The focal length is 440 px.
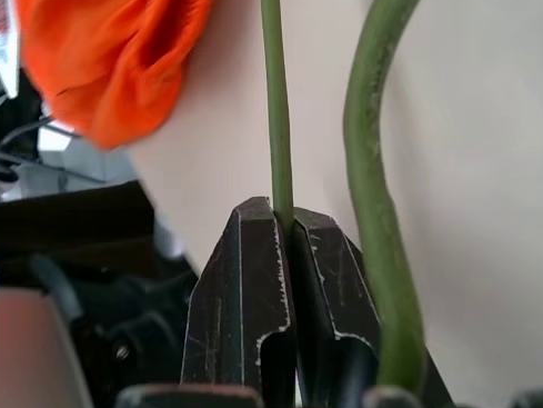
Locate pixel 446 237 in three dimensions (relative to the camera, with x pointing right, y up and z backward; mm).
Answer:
(42, -8, -107)

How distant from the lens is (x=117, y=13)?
168 mm

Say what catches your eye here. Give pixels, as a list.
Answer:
- bright orange cloth shorts (109,12)
- thin grey-green wire hanger (271,68)
- beige bench (519,145)

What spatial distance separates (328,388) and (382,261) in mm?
19

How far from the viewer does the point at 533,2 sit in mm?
92

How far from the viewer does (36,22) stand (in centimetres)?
22.6

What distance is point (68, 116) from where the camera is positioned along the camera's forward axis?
21.4 cm

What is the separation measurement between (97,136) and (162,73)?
6.0 cm

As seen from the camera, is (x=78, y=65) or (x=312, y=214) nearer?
(x=312, y=214)

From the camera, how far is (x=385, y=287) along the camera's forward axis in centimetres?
6.3

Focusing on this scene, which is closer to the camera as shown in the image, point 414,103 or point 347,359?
point 347,359

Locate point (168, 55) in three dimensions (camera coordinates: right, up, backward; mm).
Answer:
(-39, 57, -162)

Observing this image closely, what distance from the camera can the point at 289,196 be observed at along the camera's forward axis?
8.0 cm

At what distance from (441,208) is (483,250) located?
0.043 feet

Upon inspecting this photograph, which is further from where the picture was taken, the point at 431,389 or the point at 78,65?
the point at 78,65

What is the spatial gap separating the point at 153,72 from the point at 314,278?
0.13m

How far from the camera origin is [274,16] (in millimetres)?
82

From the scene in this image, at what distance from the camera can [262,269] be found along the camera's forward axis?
0.213 feet
